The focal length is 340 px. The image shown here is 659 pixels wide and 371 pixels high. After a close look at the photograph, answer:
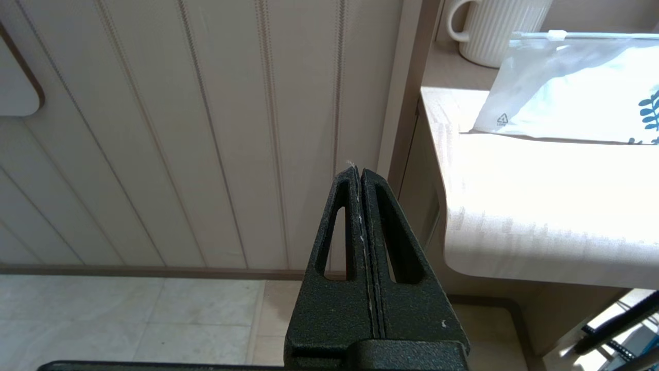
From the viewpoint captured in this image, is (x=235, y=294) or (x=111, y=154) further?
(x=235, y=294)

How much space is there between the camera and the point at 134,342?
3.145 ft

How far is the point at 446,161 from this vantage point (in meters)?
0.308

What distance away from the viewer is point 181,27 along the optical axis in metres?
0.491

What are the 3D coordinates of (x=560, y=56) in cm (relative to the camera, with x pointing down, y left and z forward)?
(-11.8, -20.3, 29.1)

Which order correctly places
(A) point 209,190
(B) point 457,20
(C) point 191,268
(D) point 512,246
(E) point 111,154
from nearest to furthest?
1. (D) point 512,246
2. (B) point 457,20
3. (E) point 111,154
4. (A) point 209,190
5. (C) point 191,268

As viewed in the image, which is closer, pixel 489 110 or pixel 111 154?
pixel 489 110

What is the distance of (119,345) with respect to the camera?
95.4 cm

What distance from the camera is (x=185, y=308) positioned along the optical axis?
3.380ft

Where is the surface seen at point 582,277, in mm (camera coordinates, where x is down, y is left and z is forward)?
(74, -213, 280)

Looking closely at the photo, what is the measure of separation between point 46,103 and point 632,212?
857mm

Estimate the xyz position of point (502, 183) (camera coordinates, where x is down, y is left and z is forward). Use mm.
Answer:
(-6, -148, 286)

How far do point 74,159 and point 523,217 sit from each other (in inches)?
33.90

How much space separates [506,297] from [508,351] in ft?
0.522

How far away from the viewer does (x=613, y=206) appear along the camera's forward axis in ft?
0.870

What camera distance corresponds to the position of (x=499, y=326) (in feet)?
3.249

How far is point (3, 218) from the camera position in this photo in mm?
897

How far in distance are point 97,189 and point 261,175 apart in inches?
16.22

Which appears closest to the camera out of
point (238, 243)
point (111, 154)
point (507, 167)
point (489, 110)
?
point (507, 167)

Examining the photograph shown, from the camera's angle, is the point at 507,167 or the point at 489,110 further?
the point at 489,110

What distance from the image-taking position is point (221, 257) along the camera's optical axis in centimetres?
102.6

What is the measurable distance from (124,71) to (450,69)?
20.16 inches

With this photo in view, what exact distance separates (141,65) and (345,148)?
39.0 cm
